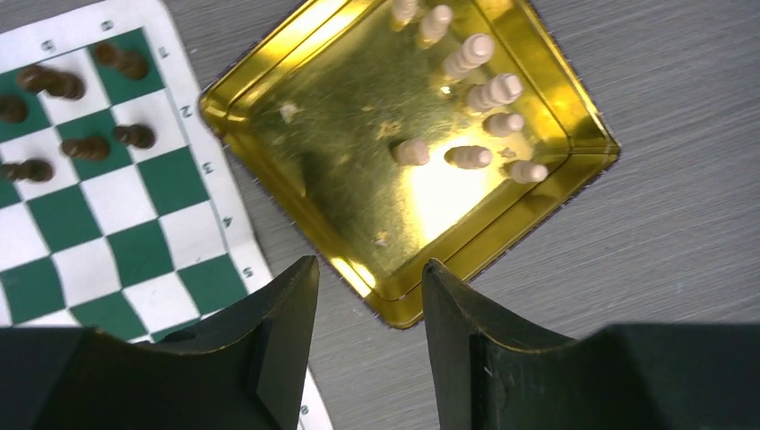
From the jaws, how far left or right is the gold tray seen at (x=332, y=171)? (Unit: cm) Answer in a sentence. To line the gripper up with the gold tray seen at (x=332, y=171), it needs to move 2.5 centimetres left.
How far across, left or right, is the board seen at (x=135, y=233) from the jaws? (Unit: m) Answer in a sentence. The side offset from the fingertips to the board seen at (x=135, y=233) works out to 0.154 metres left.
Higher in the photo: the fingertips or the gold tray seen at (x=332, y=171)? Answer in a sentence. In the photo, the gold tray seen at (x=332, y=171) appears higher than the fingertips.
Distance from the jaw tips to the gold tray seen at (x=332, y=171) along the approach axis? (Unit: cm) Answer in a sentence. Along the tool axis, the gold tray seen at (x=332, y=171) sits beyond the tool tip by 10.6 centimetres.
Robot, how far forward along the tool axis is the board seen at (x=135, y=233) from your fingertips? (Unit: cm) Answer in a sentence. In the pointing direction, the distance still to close between the jaws and the board seen at (x=135, y=233) is 7.3 centimetres.
